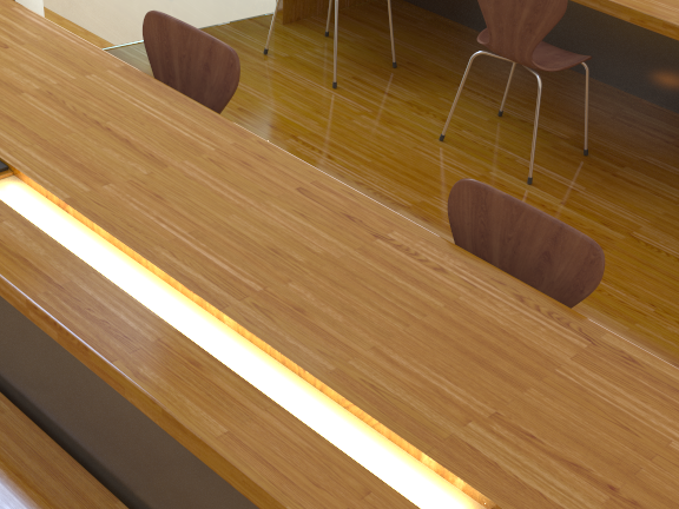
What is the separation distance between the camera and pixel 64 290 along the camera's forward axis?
1.91 m

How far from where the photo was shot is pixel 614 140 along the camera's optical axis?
404cm

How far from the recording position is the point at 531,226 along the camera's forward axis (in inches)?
83.9

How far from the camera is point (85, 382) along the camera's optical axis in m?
1.87

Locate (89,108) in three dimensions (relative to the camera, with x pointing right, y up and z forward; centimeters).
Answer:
(-59, 34, 254)

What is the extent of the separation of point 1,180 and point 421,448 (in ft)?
3.78

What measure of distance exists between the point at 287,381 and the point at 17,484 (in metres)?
0.56

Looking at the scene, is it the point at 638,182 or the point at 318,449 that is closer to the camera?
the point at 318,449

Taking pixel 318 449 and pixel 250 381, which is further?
pixel 250 381

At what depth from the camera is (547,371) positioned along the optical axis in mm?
1817

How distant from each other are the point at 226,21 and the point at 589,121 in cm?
166

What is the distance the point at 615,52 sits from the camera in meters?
4.42

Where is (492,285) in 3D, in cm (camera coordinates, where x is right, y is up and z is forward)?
(30, -6, 203)

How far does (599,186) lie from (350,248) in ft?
6.09

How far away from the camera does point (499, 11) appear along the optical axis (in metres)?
3.54

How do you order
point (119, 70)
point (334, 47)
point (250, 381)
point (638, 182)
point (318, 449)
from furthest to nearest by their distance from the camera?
1. point (334, 47)
2. point (638, 182)
3. point (119, 70)
4. point (250, 381)
5. point (318, 449)

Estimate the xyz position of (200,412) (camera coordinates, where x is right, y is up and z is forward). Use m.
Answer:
(-0.22, -0.25, 1.66)

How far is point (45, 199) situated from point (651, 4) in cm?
225

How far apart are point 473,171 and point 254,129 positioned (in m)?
0.82

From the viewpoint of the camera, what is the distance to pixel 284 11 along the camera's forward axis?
473 cm

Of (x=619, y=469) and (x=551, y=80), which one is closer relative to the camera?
(x=619, y=469)

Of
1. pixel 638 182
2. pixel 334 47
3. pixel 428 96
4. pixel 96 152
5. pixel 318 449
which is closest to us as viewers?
pixel 318 449

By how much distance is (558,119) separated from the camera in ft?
13.6
